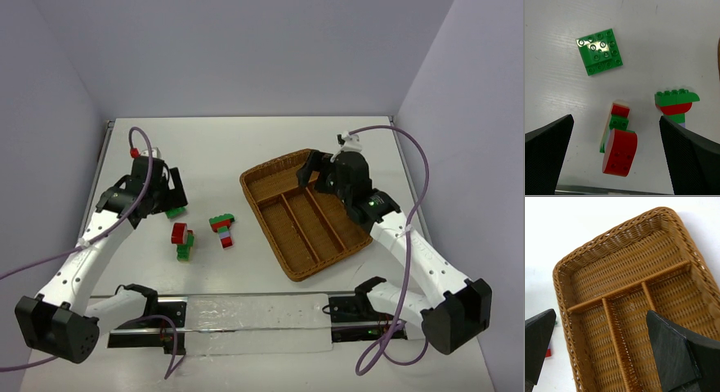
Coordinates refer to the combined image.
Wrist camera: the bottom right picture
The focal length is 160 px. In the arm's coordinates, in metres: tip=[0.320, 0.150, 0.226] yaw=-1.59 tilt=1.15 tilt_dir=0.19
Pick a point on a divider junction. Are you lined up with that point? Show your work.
Divider junction: pixel (604, 299)
Where the gripper would land if lowered straight down: (644, 322)
Gap right in the image ≈ -0.066 m
Gap up in the image ≈ 0.045 m
Image right, in the arm's axes = (cos(yaw), sin(yaw)) = (cos(-1.59), sin(-1.59)) = (-0.019, -1.000)
Image up, in the arm's axes = (-sin(yaw), cos(yaw)) = (1.000, -0.019)
Move = gap right × image right + gap up × image up = -0.066 × (-0.019, -1.000) + 0.045 × (1.000, -0.019) = (0.046, 0.065) m
Goal = tip + move = (0.320, 0.150) + (0.046, 0.065) = (0.366, 0.215) m
Length of the move = √(0.046² + 0.065²) = 0.080 m
Lined up (within 0.02 m)? 0.080 ≥ 0.02, so no
